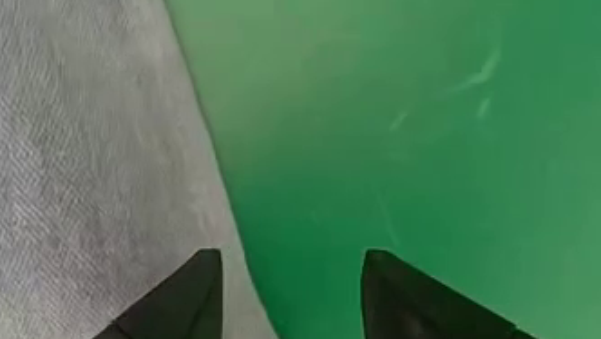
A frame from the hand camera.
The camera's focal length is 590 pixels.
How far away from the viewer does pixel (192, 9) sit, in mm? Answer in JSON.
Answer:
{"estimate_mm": 151}
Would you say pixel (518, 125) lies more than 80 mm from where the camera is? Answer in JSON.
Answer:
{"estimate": true}
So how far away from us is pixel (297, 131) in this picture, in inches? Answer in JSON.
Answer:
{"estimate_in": 6}
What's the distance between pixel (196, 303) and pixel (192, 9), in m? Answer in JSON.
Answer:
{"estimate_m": 0.10}
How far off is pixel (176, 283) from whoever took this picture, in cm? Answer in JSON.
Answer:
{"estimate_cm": 9}
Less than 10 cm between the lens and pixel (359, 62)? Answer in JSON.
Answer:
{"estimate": false}
